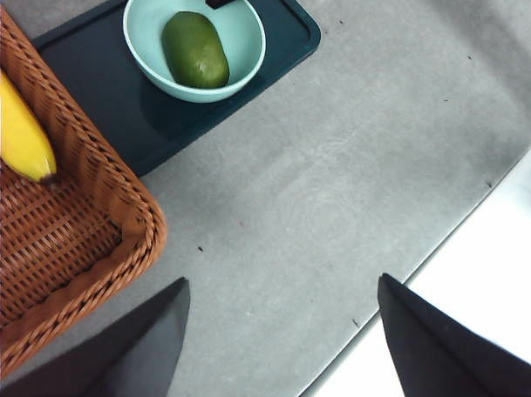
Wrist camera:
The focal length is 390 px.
<question>The avocado: how far in front of the fingers, along the direction the hand points? Tell me briefly.</question>
<answer>Estimated 10.9 inches.</answer>
<question>Figure out the distance from the fingertips to the light teal bowl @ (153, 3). Tell me briefly.</question>
<answer>The light teal bowl is 13.3 inches away.</answer>
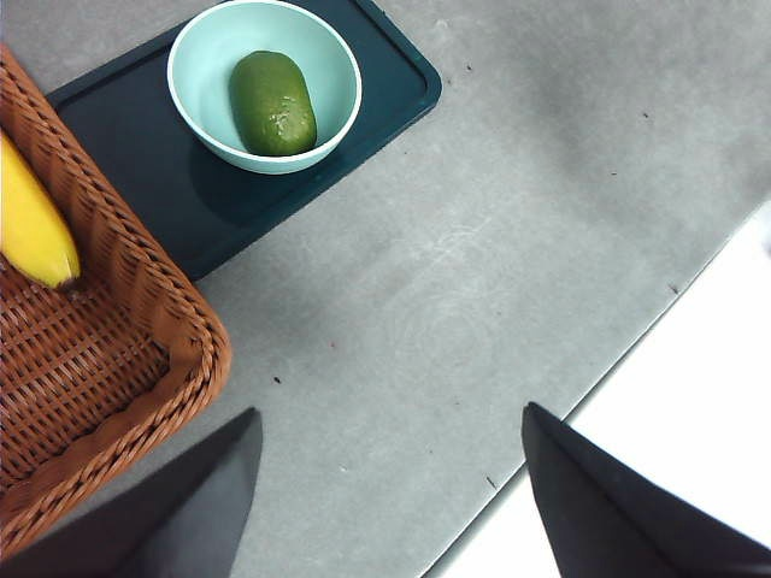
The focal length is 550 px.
<question>The dark tray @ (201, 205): how far in front of the fingers, along the direction the hand points? Tell me briefly.</question>
<answer>Estimated 10.7 inches.</answer>
<question>Figure out the distance from the fingertips to the olive-green avocado. Tell me briefly.</question>
<answer>The olive-green avocado is 11.4 inches away.</answer>
